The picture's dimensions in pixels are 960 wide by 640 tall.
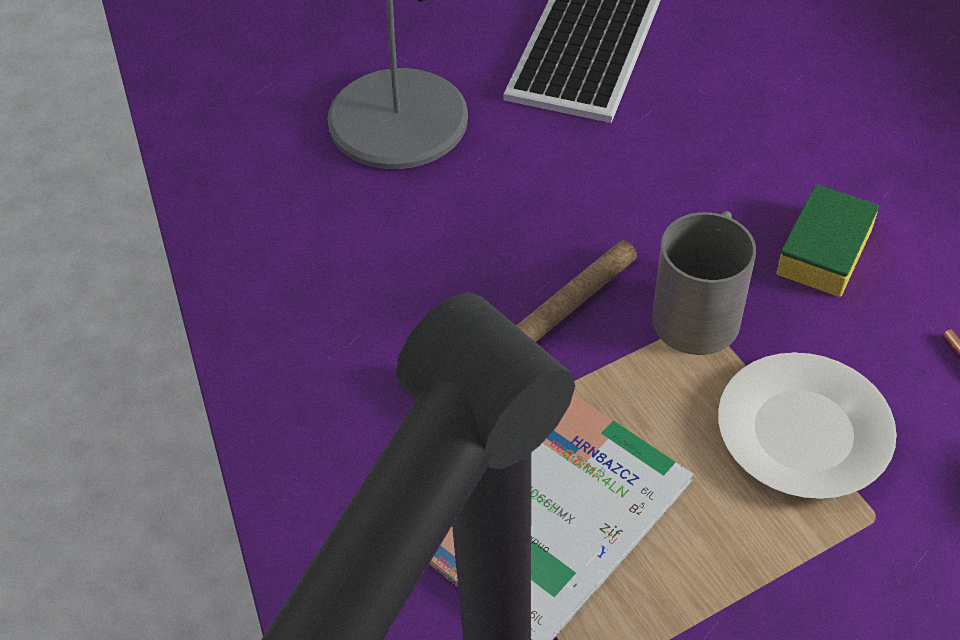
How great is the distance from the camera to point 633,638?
1.08 m

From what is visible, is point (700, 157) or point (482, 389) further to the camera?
point (700, 157)

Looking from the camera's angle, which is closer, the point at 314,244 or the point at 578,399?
the point at 578,399

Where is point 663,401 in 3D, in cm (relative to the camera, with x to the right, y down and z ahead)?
(17.6, 7.8, 123.5)

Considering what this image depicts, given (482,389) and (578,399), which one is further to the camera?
(578,399)

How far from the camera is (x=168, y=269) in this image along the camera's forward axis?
8.112 feet

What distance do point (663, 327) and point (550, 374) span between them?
2.467 feet

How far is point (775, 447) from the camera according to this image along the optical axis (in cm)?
119.5

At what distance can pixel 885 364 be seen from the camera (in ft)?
4.13

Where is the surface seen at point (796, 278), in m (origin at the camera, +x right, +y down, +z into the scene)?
(0.324, -0.042, 1.320)

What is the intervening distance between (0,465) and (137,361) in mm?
295

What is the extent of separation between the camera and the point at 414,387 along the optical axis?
552 mm

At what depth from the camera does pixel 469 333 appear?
540 mm

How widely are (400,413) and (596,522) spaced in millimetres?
221

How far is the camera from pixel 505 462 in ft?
1.81

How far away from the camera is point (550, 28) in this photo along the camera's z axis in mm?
1562

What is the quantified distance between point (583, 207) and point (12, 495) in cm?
125.1
